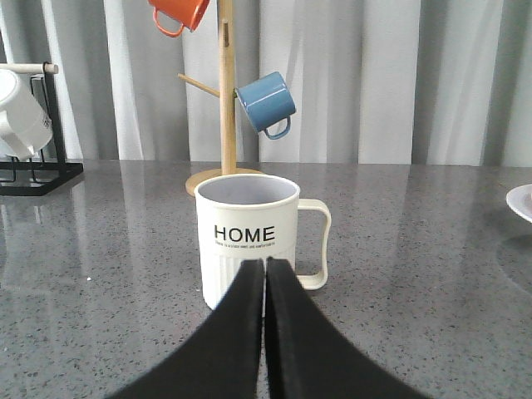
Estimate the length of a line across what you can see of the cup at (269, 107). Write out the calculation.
Real span ≈ 6.8 cm
Endpoints: (248, 118), (291, 96)
Span in pixels = √((291 - 248)² + (118 - 96)²) = 48 px
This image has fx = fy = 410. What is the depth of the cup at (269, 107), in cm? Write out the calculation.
Distance from the camera = focal length × real span / span in pixels = 410 × 6.8 / 48 = 58.1 cm
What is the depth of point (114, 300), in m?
0.348
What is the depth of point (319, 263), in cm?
40.8
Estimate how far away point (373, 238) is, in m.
0.462
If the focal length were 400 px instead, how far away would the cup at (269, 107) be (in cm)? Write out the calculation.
Distance from the camera = focal length × real span / span in pixels = 400 × 6.8 / 48 = 56.7 cm
